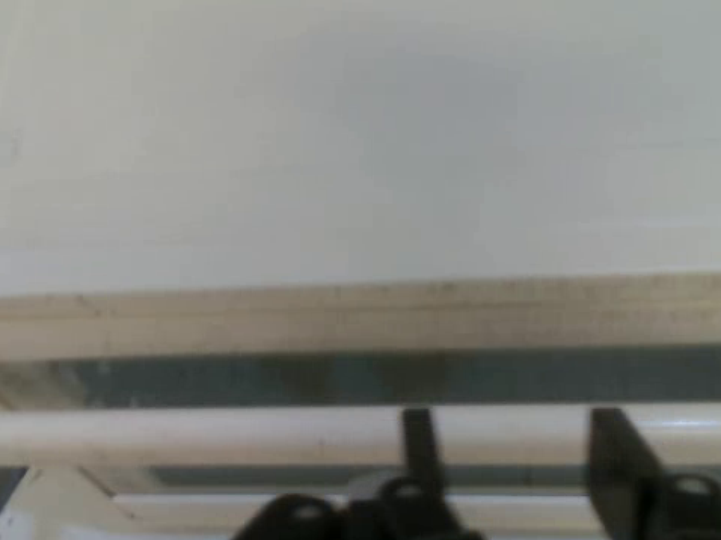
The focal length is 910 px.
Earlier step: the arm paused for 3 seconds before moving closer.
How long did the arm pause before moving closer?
3 seconds

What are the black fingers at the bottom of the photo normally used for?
They are used to grip and hold objects.

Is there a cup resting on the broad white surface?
No, there is no cup.

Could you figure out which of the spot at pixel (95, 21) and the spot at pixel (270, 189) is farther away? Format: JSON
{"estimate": "spot at pixel (95, 21)"}

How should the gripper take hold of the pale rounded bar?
Close gently around it, without scraping.

